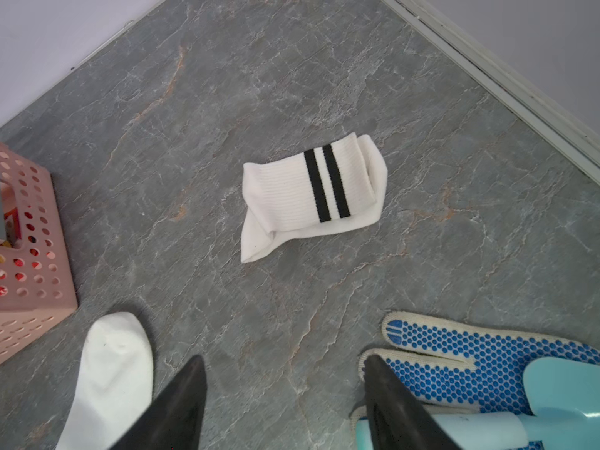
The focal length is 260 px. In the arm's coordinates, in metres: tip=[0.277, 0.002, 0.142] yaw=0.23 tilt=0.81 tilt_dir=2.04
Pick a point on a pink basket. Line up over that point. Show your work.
Pink basket: pixel (15, 316)
Spot straight below the gripper: (322, 340)
Gap right in the image ≈ -0.260 m
Gap up in the image ≈ 0.016 m
Image right, in the arm's axes = (cos(yaw), sin(yaw)) = (cos(0.23), sin(0.23)) = (0.974, 0.228)
Image up, in the arm's axes = (-sin(yaw), cos(yaw)) = (-0.228, 0.974)
Move = gap right · image right + gap up · image up = -0.260 · (0.974, 0.228) + 0.016 · (-0.228, 0.974) = (-0.257, -0.044) m
Target = tip + move = (0.277, 0.002) + (-0.257, -0.044) = (0.020, -0.042) m
Distance to move = √((-0.257)² + (-0.044)²) = 0.261 m
Lined up before the move (within 0.02 m)? 0.261 ≥ 0.02, so no
